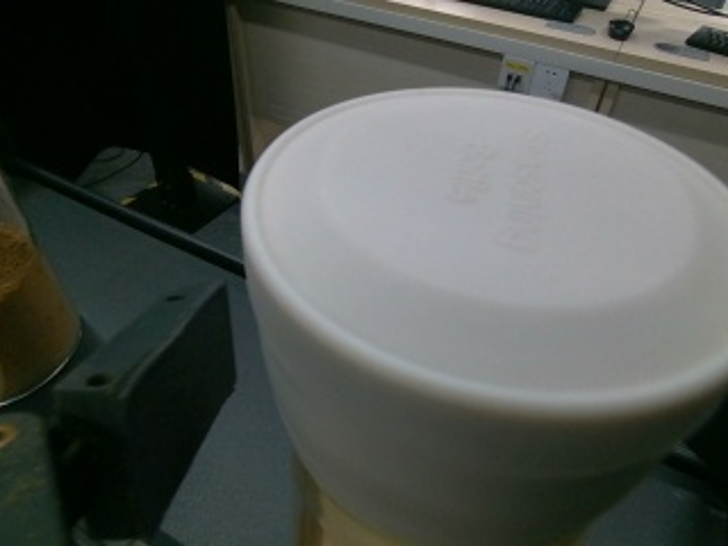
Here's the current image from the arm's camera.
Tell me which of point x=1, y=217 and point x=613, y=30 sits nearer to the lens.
Point x=1, y=217
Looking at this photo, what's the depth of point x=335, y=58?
4.9 ft
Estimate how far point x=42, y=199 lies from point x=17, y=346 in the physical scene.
0.4 ft
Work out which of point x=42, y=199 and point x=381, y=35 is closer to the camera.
Point x=42, y=199
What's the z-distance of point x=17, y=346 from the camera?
0.6 ft
